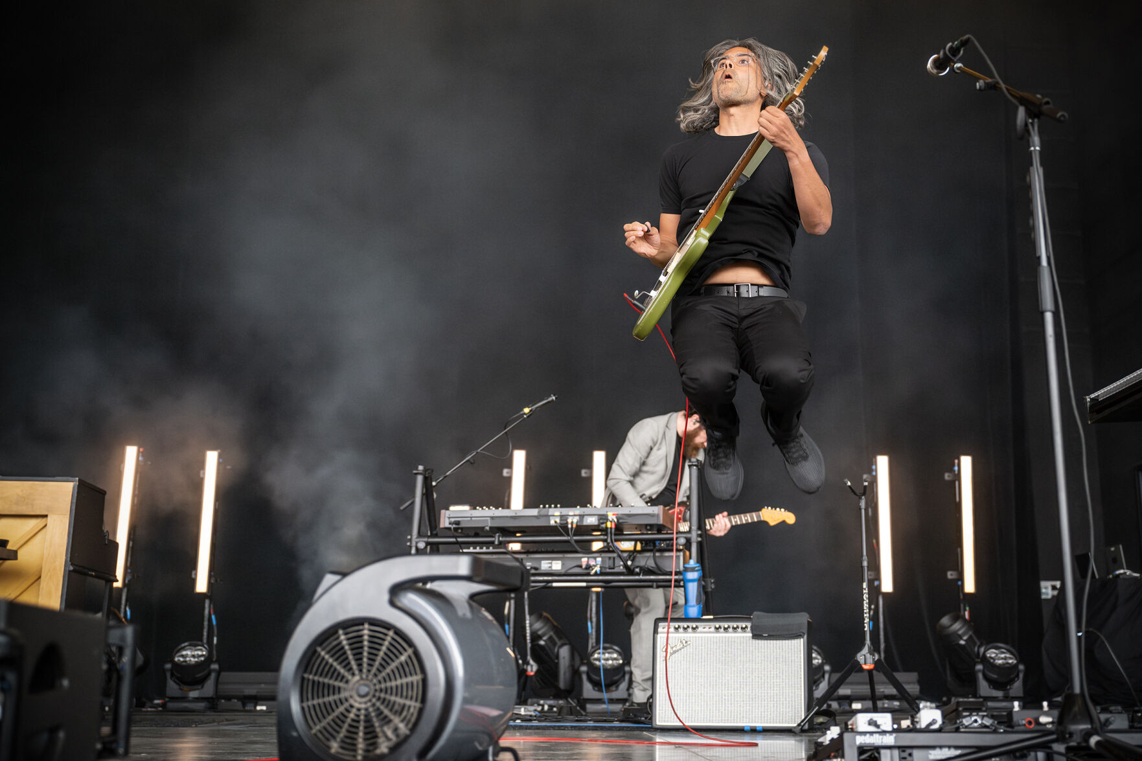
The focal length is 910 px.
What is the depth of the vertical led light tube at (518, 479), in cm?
544.1
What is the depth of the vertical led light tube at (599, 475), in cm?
557.4
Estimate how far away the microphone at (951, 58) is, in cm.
204.5
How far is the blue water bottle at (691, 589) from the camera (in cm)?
337.3
